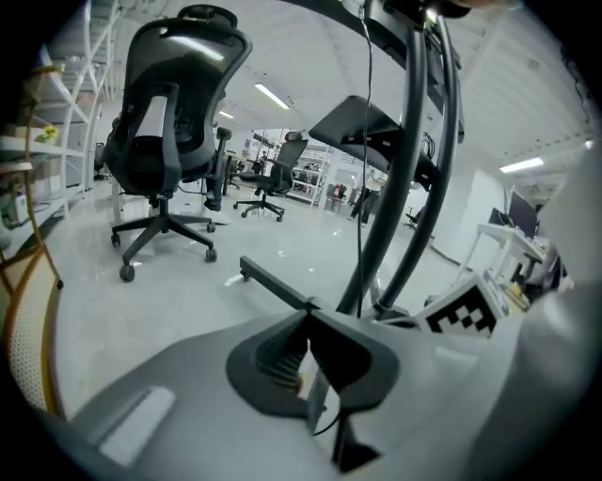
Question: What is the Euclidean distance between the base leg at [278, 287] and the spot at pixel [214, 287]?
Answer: around 287 millimeters

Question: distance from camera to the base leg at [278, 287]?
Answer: around 443 millimeters

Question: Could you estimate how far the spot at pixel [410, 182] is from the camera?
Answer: around 220 millimeters

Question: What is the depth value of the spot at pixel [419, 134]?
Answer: around 184 millimeters

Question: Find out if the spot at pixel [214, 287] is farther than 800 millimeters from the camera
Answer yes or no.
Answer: no

